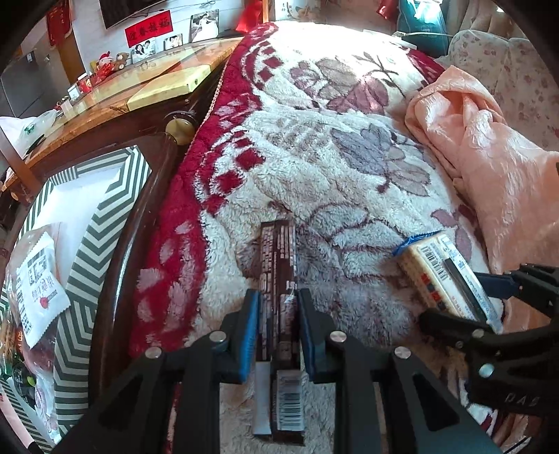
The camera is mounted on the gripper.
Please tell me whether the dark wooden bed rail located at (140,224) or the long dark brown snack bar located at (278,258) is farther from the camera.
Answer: The dark wooden bed rail is the farther one.
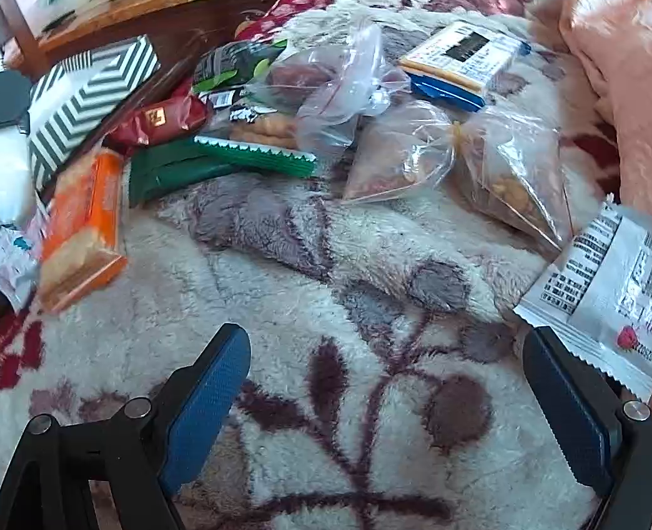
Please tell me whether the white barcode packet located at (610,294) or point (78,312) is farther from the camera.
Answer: Point (78,312) is the farther one.
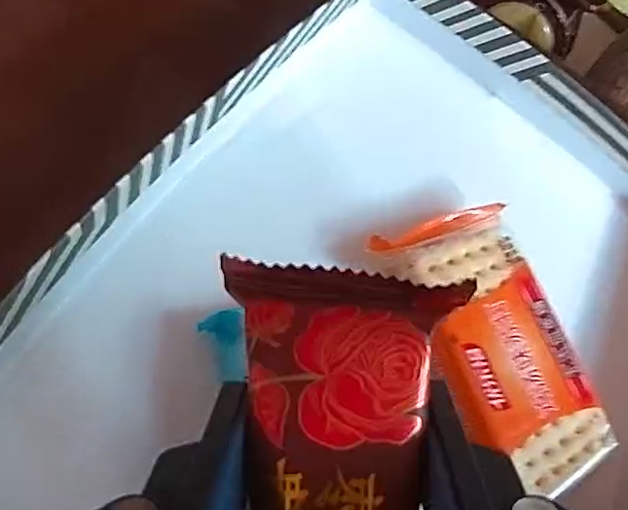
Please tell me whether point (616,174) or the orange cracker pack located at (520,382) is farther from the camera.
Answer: Point (616,174) is the farther one.
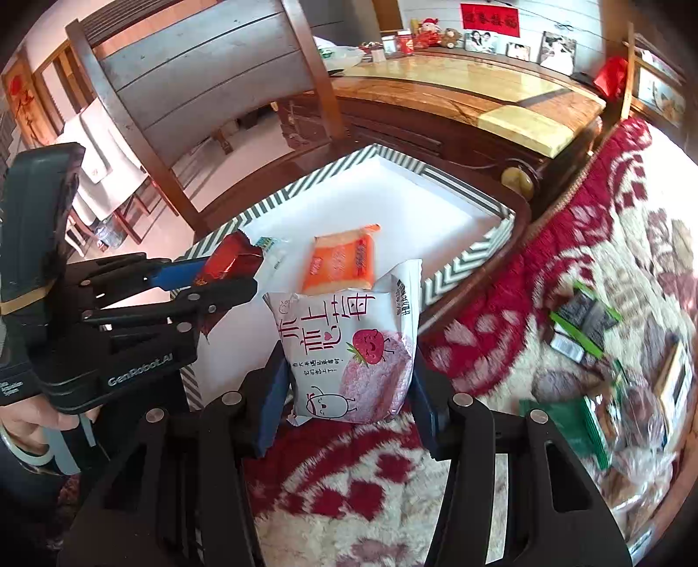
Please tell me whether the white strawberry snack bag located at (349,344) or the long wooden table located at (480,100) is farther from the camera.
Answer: The long wooden table is the farther one.
